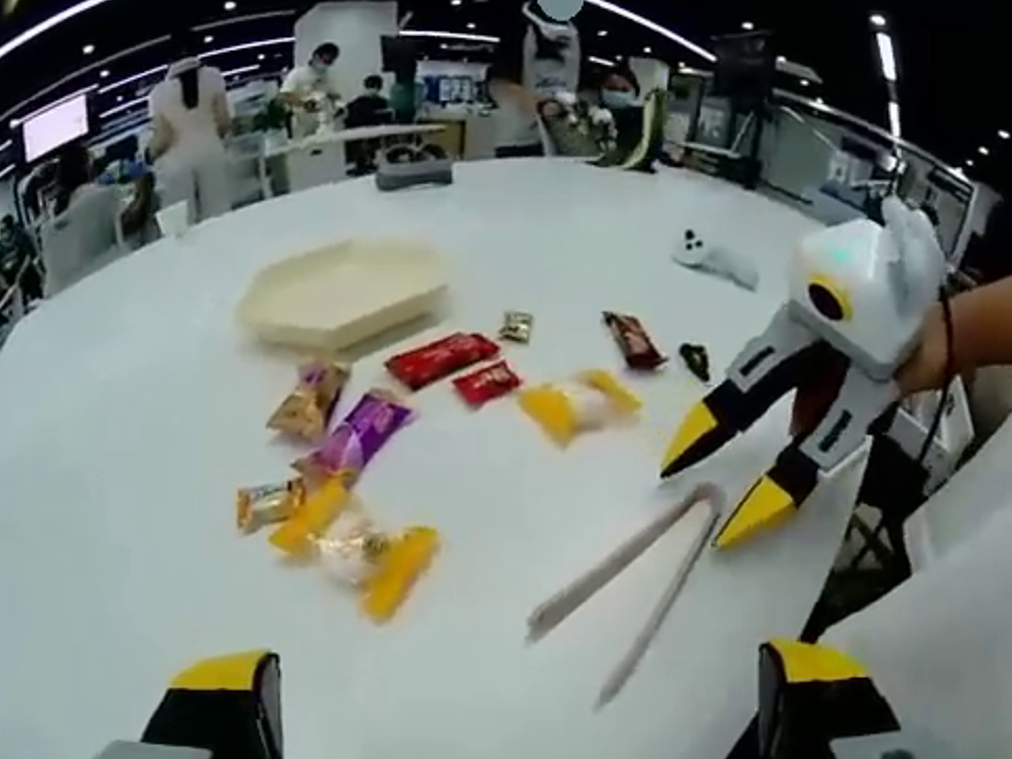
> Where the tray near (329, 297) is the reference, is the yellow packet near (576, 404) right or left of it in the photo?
right
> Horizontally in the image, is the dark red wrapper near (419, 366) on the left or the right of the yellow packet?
left
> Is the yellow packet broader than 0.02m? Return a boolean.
true
